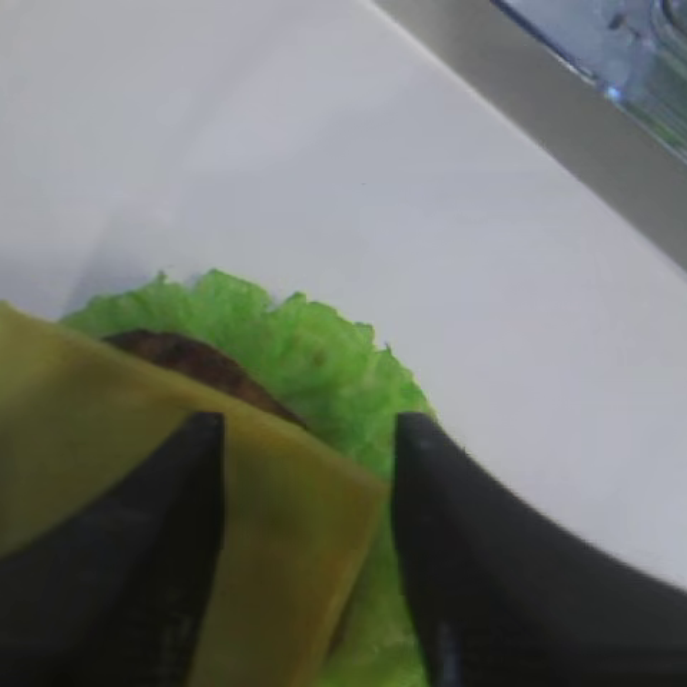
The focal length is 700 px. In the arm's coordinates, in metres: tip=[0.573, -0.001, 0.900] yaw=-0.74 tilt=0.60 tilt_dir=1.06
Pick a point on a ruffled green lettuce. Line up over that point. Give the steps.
Ruffled green lettuce: pixel (321, 358)
Going straight down, the gripper lands at: (320, 465)
Gap right in the picture ~ -0.002 m
Gap up in the picture ~ 0.025 m
Picture right, in the arm's axes = (cos(yaw), sin(yaw)) = (cos(-0.74), sin(-0.74)) = (0.738, -0.674)
Picture up, in the arm's axes = (-sin(yaw), cos(yaw)) = (0.674, 0.738)
Move = gap right * picture right + gap up * picture up = -0.002 * (0.738, -0.674) + 0.025 * (0.674, 0.738) = (0.015, 0.020) m
Target = tip + move = (0.573, -0.001) + (0.015, 0.020) = (0.588, 0.019) m
Distance to move = sqrt(0.015**2 + 0.020**2) = 0.025 m
Lined up already (within 0.02 m)? 0.025 >= 0.02, so no
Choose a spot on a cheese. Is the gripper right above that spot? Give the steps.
Cheese: pixel (106, 471)
Going straight down, the gripper lands at: (320, 465)
Gap right in the picture ~ -0.043 m
Gap up in the picture ~ -0.002 m
Picture right, in the arm's axes = (cos(yaw), sin(yaw)) = (cos(-0.74), sin(-0.74)) = (0.738, -0.674)
Picture up, in the arm's axes = (-sin(yaw), cos(yaw)) = (0.674, 0.738)
Move = gap right * picture right + gap up * picture up = -0.043 * (0.738, -0.674) + (-0.002) * (0.674, 0.738) = (-0.033, 0.028) m
Target = tip + move = (0.573, -0.001) + (-0.033, 0.028) = (0.540, 0.027) m
Distance to move = sqrt((-0.033)**2 + 0.028**2) = 0.043 m
Lined up (within 0.02 m)? 0.043 >= 0.02, so no
